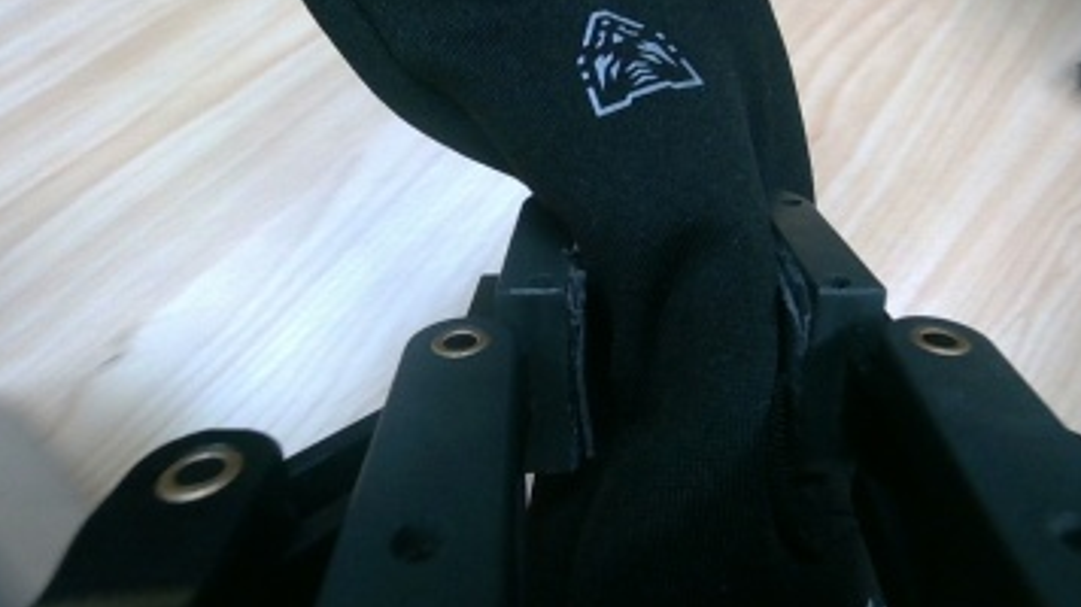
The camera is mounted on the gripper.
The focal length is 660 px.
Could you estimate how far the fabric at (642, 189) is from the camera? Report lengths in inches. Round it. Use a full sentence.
Relative to the camera, the fabric at (642, 189) sits at a depth of 4 in.
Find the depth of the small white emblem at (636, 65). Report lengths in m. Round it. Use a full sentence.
The z-distance from the camera to the small white emblem at (636, 65) is 0.09 m.
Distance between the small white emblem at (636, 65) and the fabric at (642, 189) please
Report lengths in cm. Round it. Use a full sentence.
The direct distance between the small white emblem at (636, 65) and the fabric at (642, 189) works out to 2 cm.
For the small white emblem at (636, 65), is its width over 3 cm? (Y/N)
N
